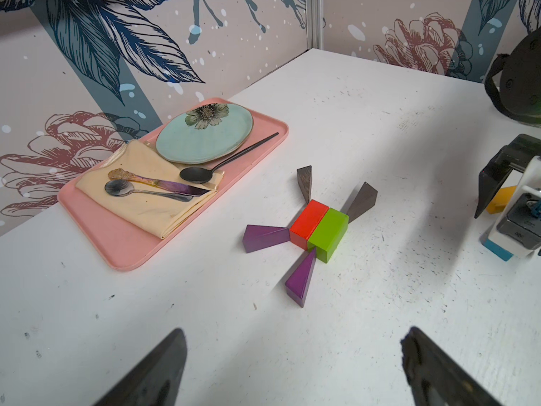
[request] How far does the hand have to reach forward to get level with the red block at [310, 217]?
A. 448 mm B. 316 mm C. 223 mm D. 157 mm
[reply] C. 223 mm
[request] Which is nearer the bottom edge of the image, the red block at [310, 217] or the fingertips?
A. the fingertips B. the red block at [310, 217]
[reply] A. the fingertips
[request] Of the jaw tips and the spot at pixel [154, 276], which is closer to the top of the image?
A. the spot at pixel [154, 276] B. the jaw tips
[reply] A. the spot at pixel [154, 276]
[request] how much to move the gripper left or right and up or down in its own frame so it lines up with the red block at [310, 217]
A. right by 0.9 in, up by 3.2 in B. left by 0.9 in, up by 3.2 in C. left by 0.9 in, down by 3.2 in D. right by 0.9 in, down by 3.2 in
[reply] D. right by 0.9 in, down by 3.2 in
